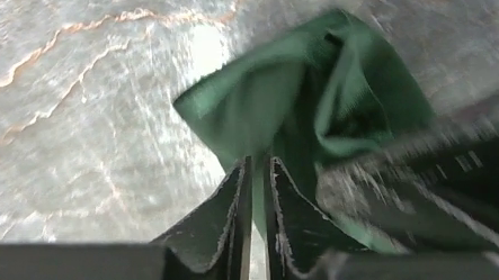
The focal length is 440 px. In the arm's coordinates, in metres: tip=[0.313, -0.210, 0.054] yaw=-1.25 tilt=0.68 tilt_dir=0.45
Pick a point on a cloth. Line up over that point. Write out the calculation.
Cloth: pixel (321, 95)
Where the gripper would land: (264, 147)
Offset right in the image ≈ 0.022 m
Offset up in the image ≈ 0.022 m
Image right, in the arm's axes = (cos(yaw), sin(yaw)) = (cos(-1.25), sin(-1.25)) = (0.315, -0.949)
Image up, in the arm's axes = (-sin(yaw), cos(yaw)) = (0.949, 0.315)
Move = offset right × image right + offset up × image up = 0.022 × (0.315, -0.949) + 0.022 × (0.949, 0.315) = (0.028, -0.014) m
New position = tip + move = (0.313, -0.210) + (0.028, -0.014) = (0.341, -0.224) m
Length of the move = √(0.028² + (-0.014)²) = 0.031 m
Already lined up (within 0.02 m)? 0.031 ≥ 0.02, so no
